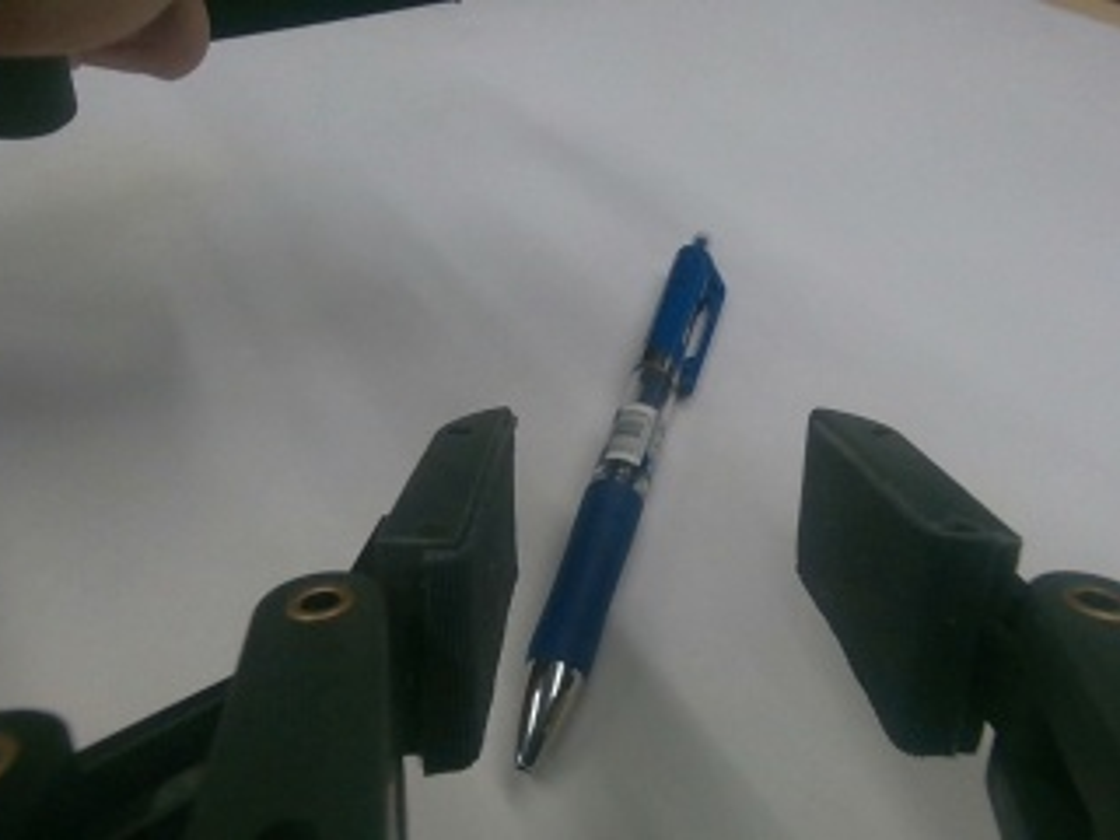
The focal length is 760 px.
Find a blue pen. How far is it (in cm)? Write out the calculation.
Pixel: (617, 484)
Edge pixels: (587, 494), (639, 514)
Size in pixels = sqrt((639 - 587)^2 + (514 - 494)^2) = 56 px
Actual size ≈ 1.1 cm
Distance = focal length * actual size / size in pixels = 760 * 1.1 / 56 = 14.9 cm
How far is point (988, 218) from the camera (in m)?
0.234
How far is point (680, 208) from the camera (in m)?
0.234
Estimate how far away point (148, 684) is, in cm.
12.8
